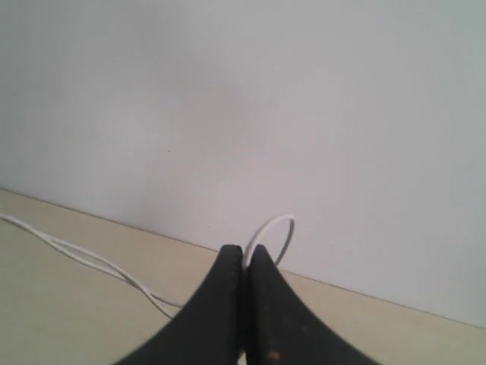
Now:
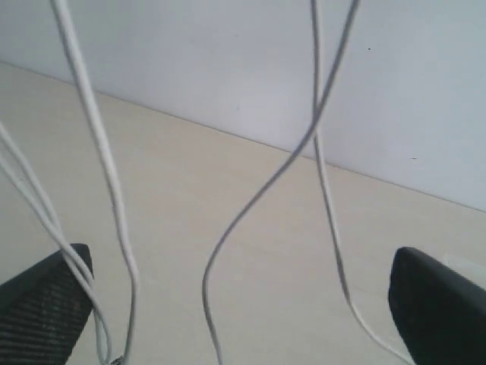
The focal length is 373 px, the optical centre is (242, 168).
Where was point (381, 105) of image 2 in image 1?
[180, 191]
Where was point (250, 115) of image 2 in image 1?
[80, 193]
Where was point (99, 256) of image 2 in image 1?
out of view
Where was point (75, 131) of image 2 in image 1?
out of view
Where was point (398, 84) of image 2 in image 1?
[189, 177]
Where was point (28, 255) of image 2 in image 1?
out of view
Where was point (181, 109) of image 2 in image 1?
[14, 186]
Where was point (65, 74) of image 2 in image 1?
out of view
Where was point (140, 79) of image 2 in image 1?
out of view
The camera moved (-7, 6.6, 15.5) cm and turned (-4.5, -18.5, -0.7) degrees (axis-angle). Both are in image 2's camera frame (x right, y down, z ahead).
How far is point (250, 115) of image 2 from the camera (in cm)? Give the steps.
In image 1: (80, 193)
Lens distortion: small
Corrected for the turn = (80, 193) rotated by (4.5, 18.5, 0.7) degrees = (210, 161)
Parallax in y = 161 - 115 = 46 px
Pixels from centre = 161 - 168 = -7 px
Depth = (focal length × move down - pixels from centre × move ahead) / parallax = (373 × 6.6 - (-7) × 15.5) / 46 = (2461.8 - (-108.5)) / 46 = 2570.3 / 46 = 55.9 cm
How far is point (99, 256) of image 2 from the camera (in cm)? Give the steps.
In image 1: out of view, so can't triangulate
Estimated depth ≈ 36.2 cm
